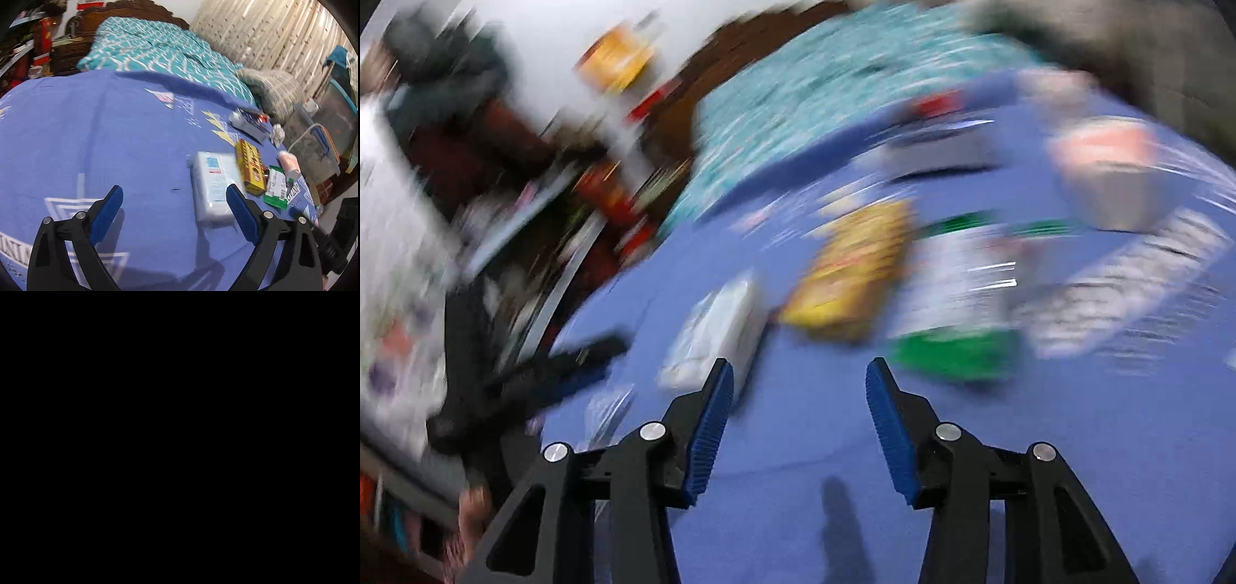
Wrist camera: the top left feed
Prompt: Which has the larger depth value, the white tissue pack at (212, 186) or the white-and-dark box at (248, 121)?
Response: The white-and-dark box

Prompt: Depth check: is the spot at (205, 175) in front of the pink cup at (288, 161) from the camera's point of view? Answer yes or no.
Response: Yes

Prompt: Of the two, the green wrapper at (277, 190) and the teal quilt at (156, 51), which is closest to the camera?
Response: The green wrapper

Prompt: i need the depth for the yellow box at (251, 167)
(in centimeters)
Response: 23.1 centimeters

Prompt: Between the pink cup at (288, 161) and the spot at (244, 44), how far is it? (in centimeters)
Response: 152.1 centimeters

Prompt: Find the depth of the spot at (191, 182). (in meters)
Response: 0.195 meters

